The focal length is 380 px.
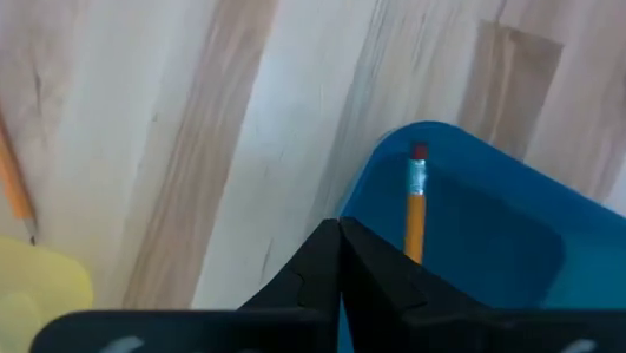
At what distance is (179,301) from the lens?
19.1cm

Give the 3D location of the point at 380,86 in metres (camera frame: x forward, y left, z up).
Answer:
(0.177, -0.031, 0.042)

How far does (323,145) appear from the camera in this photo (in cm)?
18.1

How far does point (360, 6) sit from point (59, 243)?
18.7 centimetres

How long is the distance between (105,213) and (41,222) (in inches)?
1.34

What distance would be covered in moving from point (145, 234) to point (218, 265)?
3.9cm

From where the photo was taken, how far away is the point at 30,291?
0.18m

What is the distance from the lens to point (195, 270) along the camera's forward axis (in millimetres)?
189

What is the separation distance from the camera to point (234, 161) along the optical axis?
0.18 m

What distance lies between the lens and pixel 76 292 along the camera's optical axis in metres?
0.19

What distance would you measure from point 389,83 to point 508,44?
2.22 inches

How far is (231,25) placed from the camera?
0.575 ft

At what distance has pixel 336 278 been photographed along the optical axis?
0.233 ft

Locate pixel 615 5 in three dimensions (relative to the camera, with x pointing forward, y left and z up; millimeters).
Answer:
(172, -135, 77)

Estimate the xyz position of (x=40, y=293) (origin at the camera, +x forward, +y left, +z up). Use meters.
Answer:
(0.185, 0.135, -0.058)

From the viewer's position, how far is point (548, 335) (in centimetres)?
3.6
